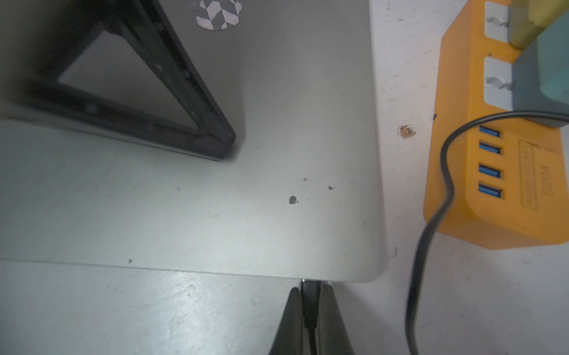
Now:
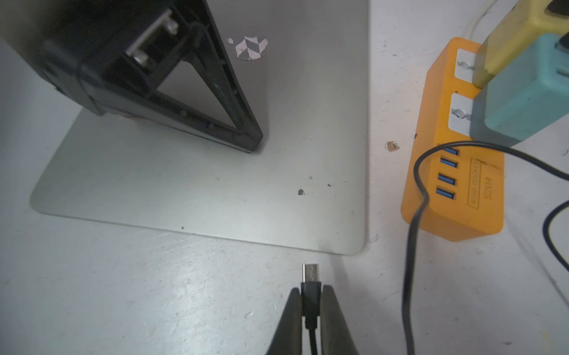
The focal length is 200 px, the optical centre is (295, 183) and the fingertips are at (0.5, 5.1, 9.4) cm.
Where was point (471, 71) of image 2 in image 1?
[505, 28]
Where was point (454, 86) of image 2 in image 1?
[485, 47]
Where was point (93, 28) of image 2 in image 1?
out of view
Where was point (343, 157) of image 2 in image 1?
[346, 149]
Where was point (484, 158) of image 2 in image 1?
[536, 139]
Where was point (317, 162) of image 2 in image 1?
[313, 160]
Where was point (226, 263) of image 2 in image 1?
[197, 302]
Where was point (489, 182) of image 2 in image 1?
[546, 171]
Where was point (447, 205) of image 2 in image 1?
[495, 207]
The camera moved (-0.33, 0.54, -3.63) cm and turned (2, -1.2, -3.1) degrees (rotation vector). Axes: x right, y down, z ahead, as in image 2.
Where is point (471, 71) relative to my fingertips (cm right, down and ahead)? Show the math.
Match in image 1: (505, 28)
Lens distortion: small
Corrected for the turn = (505, 28) rotated by (-2, 1.2, 3.1) degrees = (516, 47)
Parallax in x = 516 − 471 = 45 px
Pixels from centre = 516 − 295 = 221 px
Depth = (focal length × move right − pixels from centre × move ahead) ÷ parallax = (200 × (-0.33) − 221 × (-3.63)) ÷ 45 = (-66 − (-802.23)) ÷ 45 = 736.23 ÷ 45 = 16.4 cm
Right of the camera ≈ 14.5 cm
Down from the camera ≈ -8.7 cm
From the fingertips = (right, down, depth) − fingertips = (14.5, -8.7, 16.4) − (0.5, 5.1, 9.4) = (14.0, -13.8, 7.0) cm
Between the fingers? no
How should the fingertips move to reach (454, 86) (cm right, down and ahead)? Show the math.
Match in image 1: (485, 47)
Lens distortion: small
Corrected for the turn = (485, 47) rotated by (-2, 1.2, 3.1) degrees = (496, 65)
Parallax in x = 496 − 454 = 42 px
Pixels from centre = 496 − 295 = 201 px
Depth = (focal length × move right − pixels from centre × move ahead) ÷ parallax = (200 × (-0.33) − 201 × (-3.63)) ÷ 42 = (-66 − (-729.63)) ÷ 42 = 663.63 ÷ 42 = 15.8 cm
Right of the camera ≈ 12.5 cm
Down from the camera ≈ -7.2 cm
From the fingertips = (right, down, depth) − fingertips = (12.5, -7.2, 15.8) − (0.5, 5.1, 9.4) = (12.0, -12.3, 6.4) cm
Between the fingers? no
